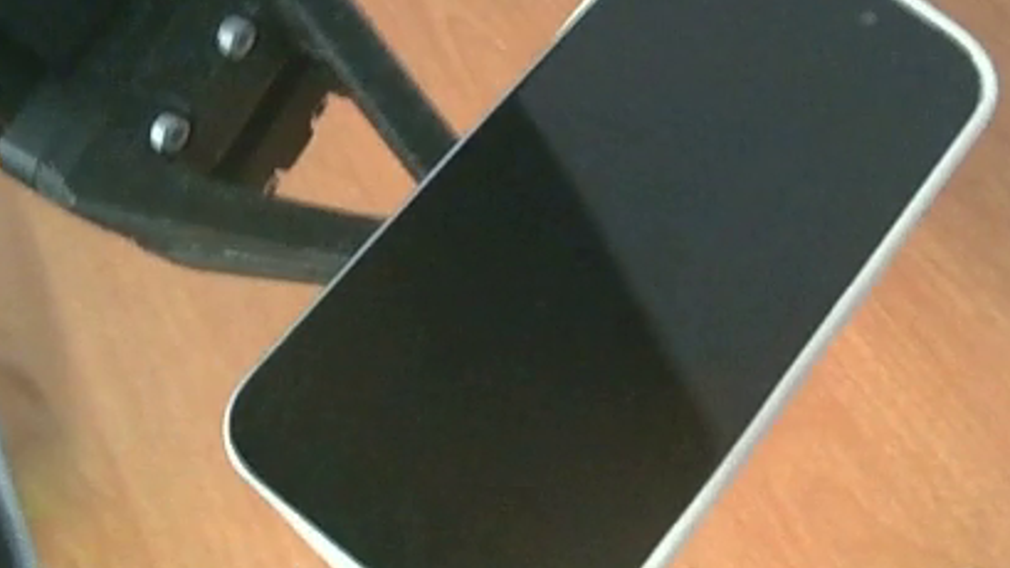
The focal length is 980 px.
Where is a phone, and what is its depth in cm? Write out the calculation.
Pixel: (512, 406)
Edge pixels: (460, 142), (777, 410)
Span in the image = √((777 − 460)² + (410 − 142)²) = 415 px
True span ≈ 7.2 cm
Distance from the camera = focal length × true span / span in the image = 980 × 7.2 / 415 = 17.0 cm
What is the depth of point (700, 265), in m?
0.169
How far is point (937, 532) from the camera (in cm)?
38.2
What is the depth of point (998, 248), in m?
0.417
